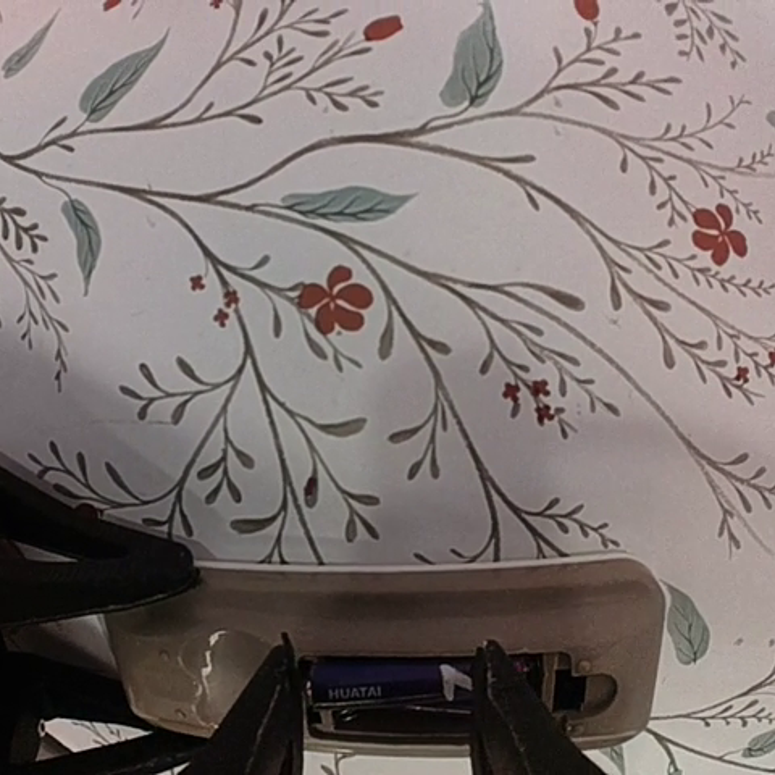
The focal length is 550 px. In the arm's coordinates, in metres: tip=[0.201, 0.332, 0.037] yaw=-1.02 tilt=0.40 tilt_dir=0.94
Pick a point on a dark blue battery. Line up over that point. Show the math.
Dark blue battery: at (385, 680)
Where the gripper would land: (391, 641)
Error right in the picture ≈ -0.001 m
Error up in the picture ≈ -0.008 m
Picture right, in the arm's axes = (cos(yaw), sin(yaw)) = (cos(-1.02), sin(-1.02)) = (0.523, -0.852)
Picture up, in the arm's axes = (-sin(yaw), cos(yaw)) = (0.852, 0.523)
Move = error right × picture right + error up × picture up = -0.001 × (0.523, -0.852) + (-0.008) × (0.852, 0.523) = (-0.007, -0.003) m
Target = tip + move = (0.201, 0.332) + (-0.007, -0.003) = (0.194, 0.329) m
Length of the move = √((-0.007)² + (-0.003)²) = 0.008 m
Lined up before moving (within 0.02 m)? 0.008 < 0.02, so yes
